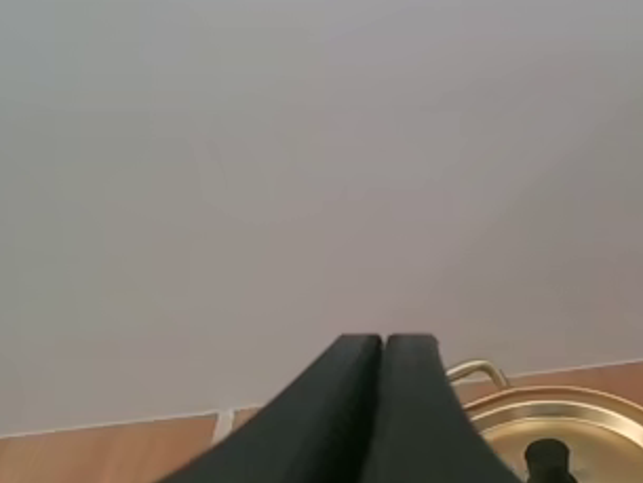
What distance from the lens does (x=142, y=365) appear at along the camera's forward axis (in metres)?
0.646

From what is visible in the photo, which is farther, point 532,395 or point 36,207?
point 36,207

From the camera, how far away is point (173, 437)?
0.641 meters

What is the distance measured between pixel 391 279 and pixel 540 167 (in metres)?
0.135

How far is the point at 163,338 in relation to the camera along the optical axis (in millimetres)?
634

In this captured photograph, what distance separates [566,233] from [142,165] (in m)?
0.294

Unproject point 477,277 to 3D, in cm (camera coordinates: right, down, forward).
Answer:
(11.4, 2.6, 59.4)

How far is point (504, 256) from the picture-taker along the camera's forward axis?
584 millimetres

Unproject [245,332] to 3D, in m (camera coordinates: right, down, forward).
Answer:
(-0.052, 0.065, 0.627)

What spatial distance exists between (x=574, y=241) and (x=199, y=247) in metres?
0.265

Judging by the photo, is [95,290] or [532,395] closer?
[532,395]

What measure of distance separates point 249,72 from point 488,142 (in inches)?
6.41

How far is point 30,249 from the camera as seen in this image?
607 millimetres

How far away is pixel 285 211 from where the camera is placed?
580mm

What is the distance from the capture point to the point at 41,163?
57.5 cm

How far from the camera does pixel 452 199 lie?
56.6 centimetres

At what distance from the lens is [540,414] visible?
48.1 centimetres

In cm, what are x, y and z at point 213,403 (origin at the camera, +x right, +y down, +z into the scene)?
(-7.8, 12.1, 65.8)

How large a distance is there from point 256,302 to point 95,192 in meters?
0.133

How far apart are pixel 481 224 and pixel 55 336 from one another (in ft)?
1.035

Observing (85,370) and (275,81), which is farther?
(85,370)
